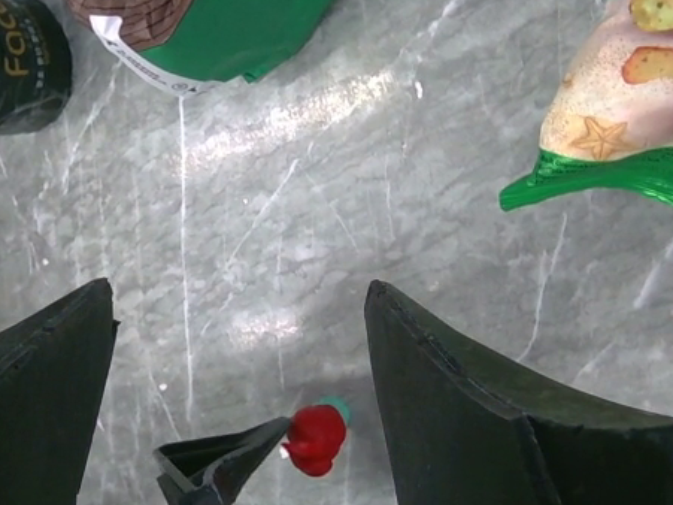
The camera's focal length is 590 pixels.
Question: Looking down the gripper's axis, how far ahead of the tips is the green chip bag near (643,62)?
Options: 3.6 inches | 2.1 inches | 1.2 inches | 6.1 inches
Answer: 3.6 inches

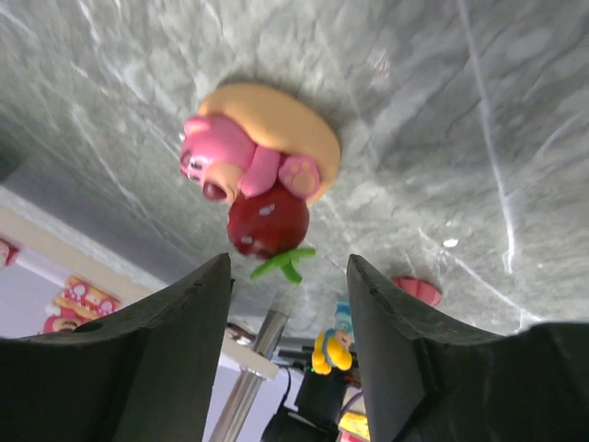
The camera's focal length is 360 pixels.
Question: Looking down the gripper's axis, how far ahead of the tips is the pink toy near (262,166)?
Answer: 0.5 inches

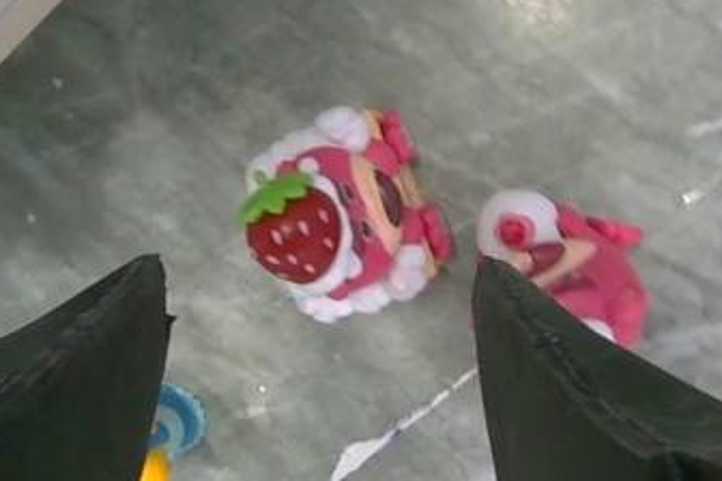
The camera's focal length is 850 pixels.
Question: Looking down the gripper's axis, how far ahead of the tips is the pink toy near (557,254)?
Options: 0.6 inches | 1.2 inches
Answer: 1.2 inches

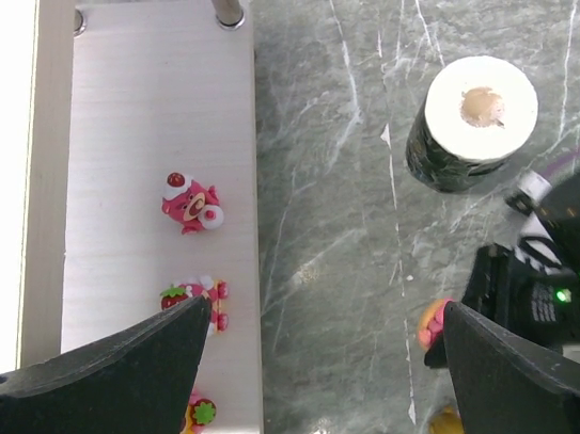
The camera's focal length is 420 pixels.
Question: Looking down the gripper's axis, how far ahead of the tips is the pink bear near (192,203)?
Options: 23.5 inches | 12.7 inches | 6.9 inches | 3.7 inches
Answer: 6.9 inches

